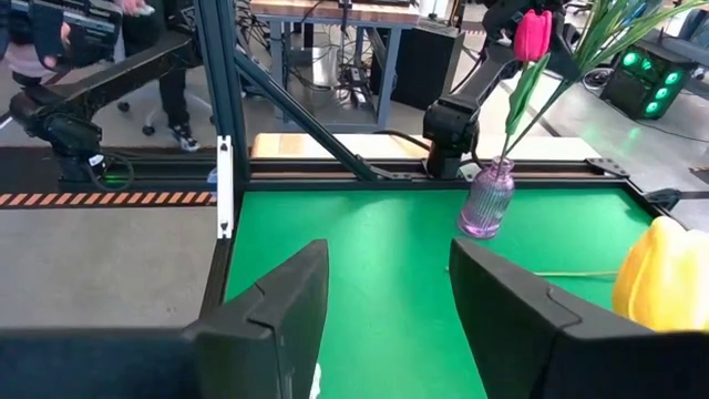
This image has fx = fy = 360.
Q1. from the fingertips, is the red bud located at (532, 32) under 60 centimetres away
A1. Yep

